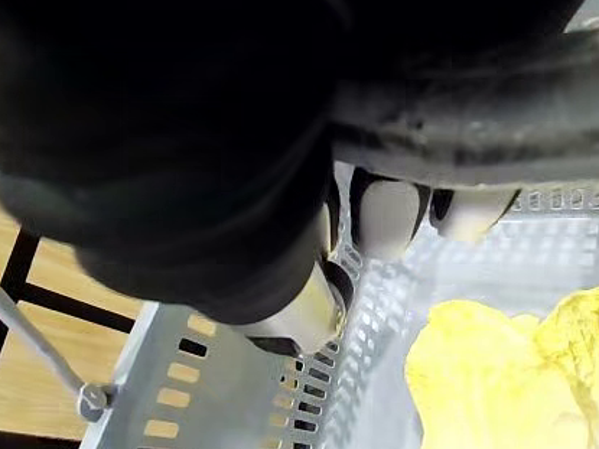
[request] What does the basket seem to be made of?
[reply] It seems to be made of grey plastic.
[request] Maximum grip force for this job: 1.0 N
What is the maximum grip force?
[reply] 1.0 N
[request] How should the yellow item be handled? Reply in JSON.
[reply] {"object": "yellow item", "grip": "gentle", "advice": "close the fingers slowly and lift it clear of the basket's sides"}
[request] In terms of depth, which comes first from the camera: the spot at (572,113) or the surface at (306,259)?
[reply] The spot at (572,113).
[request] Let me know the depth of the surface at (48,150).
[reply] Approx. 2.0 in.
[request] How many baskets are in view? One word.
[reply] One
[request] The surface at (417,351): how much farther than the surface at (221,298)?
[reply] Approx. 8.4 in.
